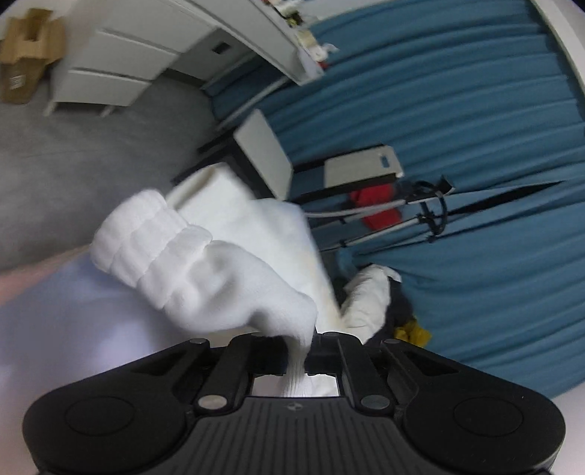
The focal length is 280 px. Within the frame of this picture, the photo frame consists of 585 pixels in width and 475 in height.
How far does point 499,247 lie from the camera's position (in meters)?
1.376

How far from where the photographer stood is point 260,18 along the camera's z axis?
0.789 metres

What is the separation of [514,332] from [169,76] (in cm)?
283.7

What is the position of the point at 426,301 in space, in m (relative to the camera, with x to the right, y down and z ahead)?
(0.852, 0.398, 1.607)

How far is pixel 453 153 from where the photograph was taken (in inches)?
54.49

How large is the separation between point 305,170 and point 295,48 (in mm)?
681

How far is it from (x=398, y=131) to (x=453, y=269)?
89.0cm

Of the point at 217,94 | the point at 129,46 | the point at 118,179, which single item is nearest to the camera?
the point at 129,46

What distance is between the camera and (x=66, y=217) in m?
0.732

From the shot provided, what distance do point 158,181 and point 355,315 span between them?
109.5 centimetres

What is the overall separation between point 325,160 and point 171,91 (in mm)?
1026

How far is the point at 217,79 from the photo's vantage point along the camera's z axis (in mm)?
1673

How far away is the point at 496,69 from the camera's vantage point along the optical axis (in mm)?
1144

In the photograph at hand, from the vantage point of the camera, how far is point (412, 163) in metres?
1.482

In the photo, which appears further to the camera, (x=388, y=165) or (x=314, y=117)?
(x=314, y=117)

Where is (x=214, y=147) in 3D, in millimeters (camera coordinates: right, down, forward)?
(-443, -519, 1512)

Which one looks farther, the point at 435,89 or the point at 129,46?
the point at 435,89

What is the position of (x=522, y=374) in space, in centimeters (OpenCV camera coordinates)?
(174.3, 101.0, 138.9)

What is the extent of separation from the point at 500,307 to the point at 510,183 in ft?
2.624

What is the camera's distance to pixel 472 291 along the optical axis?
1.486m

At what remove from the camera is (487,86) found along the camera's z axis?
120.2 centimetres

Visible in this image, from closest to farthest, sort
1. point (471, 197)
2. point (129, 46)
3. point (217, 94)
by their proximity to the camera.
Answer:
point (129, 46), point (471, 197), point (217, 94)

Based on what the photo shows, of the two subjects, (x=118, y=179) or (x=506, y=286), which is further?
(x=506, y=286)
